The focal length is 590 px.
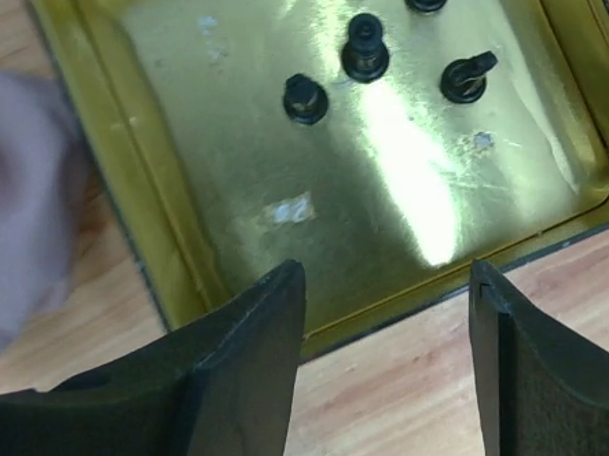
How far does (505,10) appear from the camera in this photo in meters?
0.223

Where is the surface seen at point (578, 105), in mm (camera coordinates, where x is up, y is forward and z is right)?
(49, 220, 109)

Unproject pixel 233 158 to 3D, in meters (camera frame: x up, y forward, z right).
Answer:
(0.027, 0.236, -0.026)

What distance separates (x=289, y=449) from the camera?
239 millimetres

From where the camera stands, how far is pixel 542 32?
0.222 metres

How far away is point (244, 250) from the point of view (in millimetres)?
235

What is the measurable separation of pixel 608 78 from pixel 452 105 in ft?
0.195

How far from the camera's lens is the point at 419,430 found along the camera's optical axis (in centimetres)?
23.3

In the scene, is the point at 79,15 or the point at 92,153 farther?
the point at 79,15

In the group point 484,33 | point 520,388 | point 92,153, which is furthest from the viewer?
point 484,33

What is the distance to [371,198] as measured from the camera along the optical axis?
0.230 metres

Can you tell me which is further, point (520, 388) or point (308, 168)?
point (308, 168)

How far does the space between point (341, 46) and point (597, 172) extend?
114 millimetres

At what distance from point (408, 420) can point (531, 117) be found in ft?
0.428

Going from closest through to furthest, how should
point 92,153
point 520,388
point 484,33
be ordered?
point 520,388 → point 92,153 → point 484,33

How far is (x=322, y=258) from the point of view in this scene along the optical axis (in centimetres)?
23.2

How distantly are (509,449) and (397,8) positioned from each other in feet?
0.607

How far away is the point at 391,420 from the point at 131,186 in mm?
131

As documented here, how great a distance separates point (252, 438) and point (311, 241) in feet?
0.438

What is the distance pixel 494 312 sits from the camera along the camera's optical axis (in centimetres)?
10.4

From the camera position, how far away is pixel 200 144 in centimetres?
23.7

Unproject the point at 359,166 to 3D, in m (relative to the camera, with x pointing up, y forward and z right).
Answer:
(0.024, 0.231, 0.022)

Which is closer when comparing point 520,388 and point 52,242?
point 520,388
